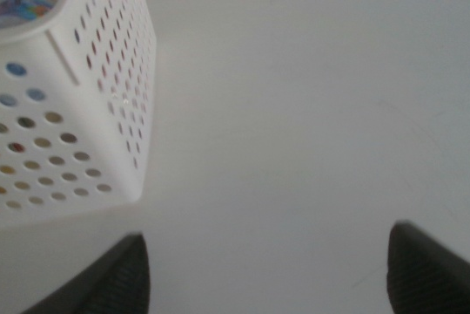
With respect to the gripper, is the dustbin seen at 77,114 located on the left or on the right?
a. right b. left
b
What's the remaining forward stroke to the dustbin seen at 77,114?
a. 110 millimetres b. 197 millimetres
a
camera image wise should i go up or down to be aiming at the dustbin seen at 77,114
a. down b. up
b
